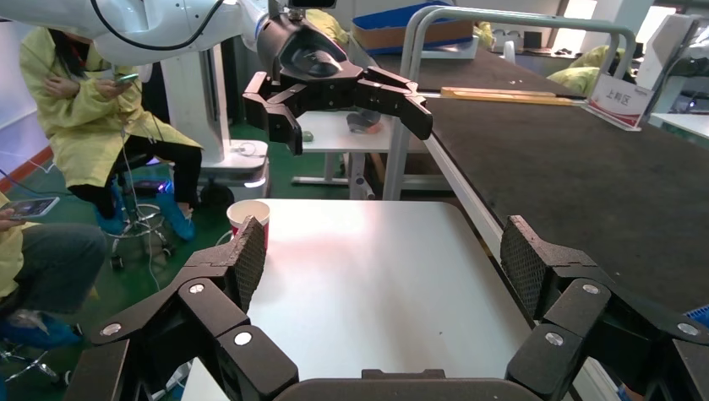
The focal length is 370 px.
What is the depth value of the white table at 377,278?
77.5 cm.

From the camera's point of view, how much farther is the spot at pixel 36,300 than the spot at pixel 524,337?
59.4 cm.

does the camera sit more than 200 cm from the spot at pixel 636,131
No.

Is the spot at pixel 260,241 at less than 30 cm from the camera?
Yes.

